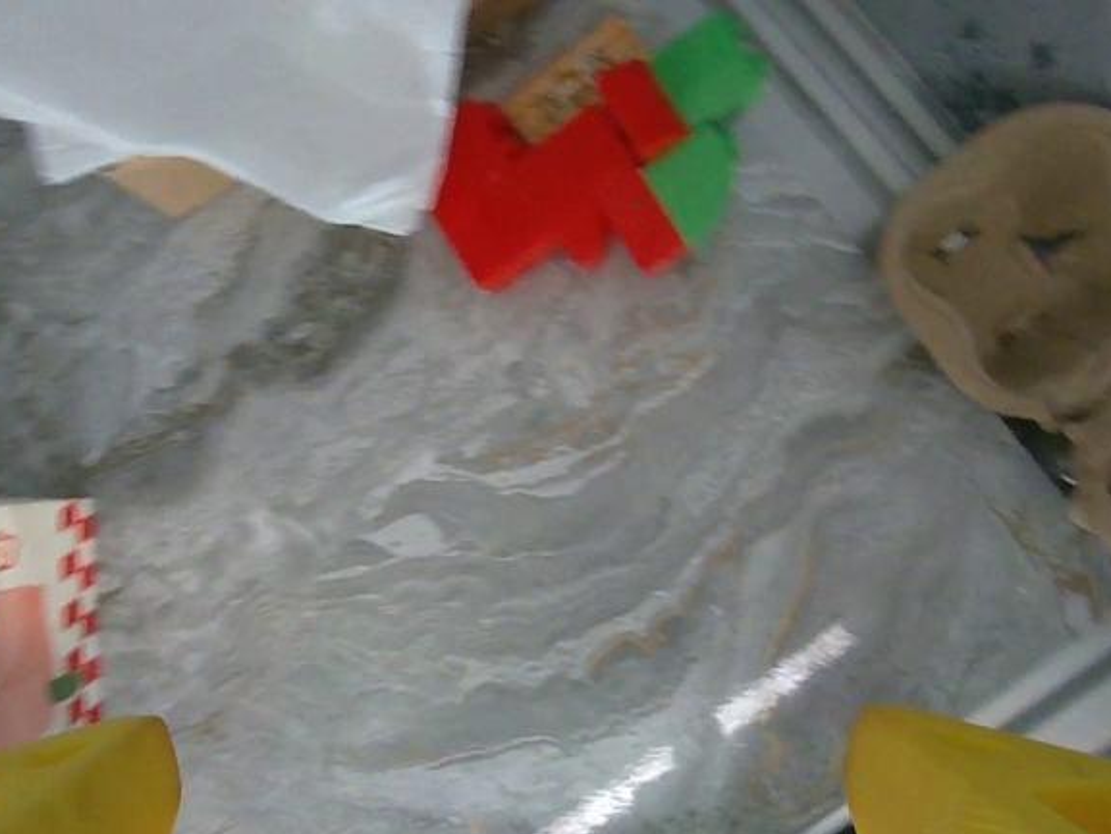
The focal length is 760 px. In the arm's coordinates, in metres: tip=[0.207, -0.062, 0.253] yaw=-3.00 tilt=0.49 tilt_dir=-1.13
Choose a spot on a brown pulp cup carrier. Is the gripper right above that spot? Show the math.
Brown pulp cup carrier: at (1000, 246)
Spot straight below the gripper: (597, 559)
Error right in the image: about 0.164 m
Error up in the image: about 0.125 m
Image right, in the arm's axes = (cos(yaw), sin(yaw)) = (cos(-3.00), sin(-3.00)) = (-0.990, -0.141)
Image up, in the arm's axes = (-sin(yaw), cos(yaw)) = (0.141, -0.990)
Move = error right * image right + error up * image up = 0.164 * (-0.990, -0.141) + 0.125 * (0.141, -0.990) = (-0.145, -0.147) m
Goal = tip + move = (0.207, -0.062) + (-0.145, -0.147) = (0.062, -0.209) m
Length of the move = sqrt((-0.145)^2 + (-0.147)^2) = 0.206 m
Lined up (within 0.02 m)? 0.206 >= 0.02, so no
